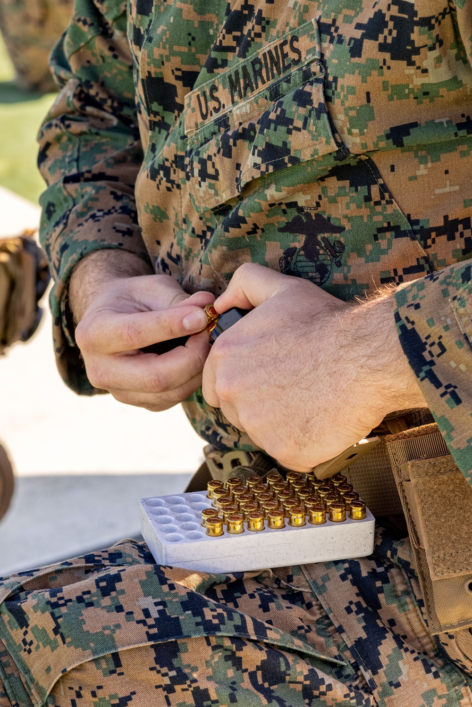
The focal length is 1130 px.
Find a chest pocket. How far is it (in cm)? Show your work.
Pixel: (256, 119)
Opposite edges: (189, 194), (318, 34)
Apparent size = √((318 − 189)² + (194 − 34)²) = 206 px
Actual size ≈ 12.8 cm
Distance from the camera = focal length × actual size / apparent size = 1130 × 12.8 / 206 = 70.2 cm
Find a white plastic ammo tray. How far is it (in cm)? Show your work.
Pixel: (247, 546)
Opposite edges: (143, 531), (372, 548)
Apparent size = √((372 − 143)² + (548 − 531)²) = 230 px
Actual size ≈ 13.9 cm
Distance from the camera = focal length × actual size / apparent size = 1130 × 13.9 / 230 = 68.3 cm
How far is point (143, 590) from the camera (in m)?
0.653
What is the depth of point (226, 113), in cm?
72.8
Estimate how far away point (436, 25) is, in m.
0.633
